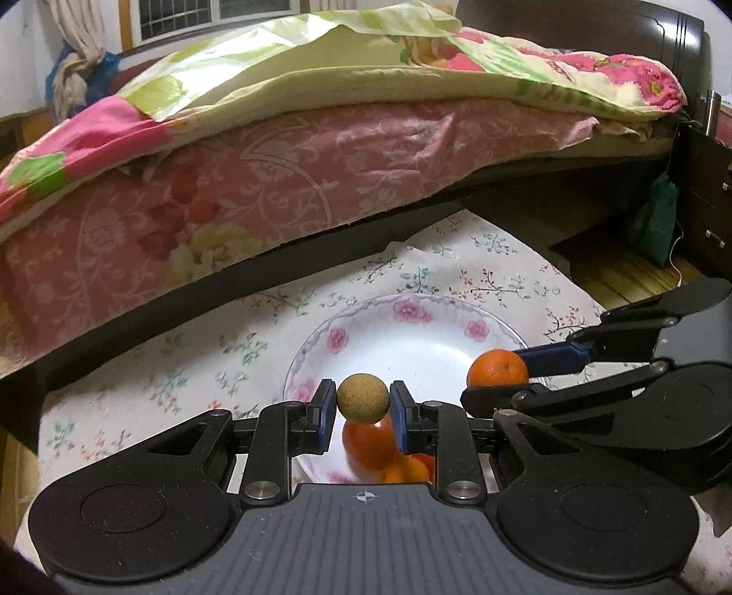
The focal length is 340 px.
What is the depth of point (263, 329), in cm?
30.2
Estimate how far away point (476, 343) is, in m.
0.264
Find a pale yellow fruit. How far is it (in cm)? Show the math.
Location: (362, 399)
Edge pixels: (363, 373), (363, 423)
Span in the image = 423 - 373 = 50 px
Actual span ≈ 2.3 cm
Depth = focal length * actual span / span in the image = 340 * 2.3 / 50 = 15.6 cm
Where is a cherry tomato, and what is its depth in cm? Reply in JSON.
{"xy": [369, 445], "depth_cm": 18.6}
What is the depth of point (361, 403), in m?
0.147
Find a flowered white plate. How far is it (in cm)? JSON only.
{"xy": [425, 342], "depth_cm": 27.6}
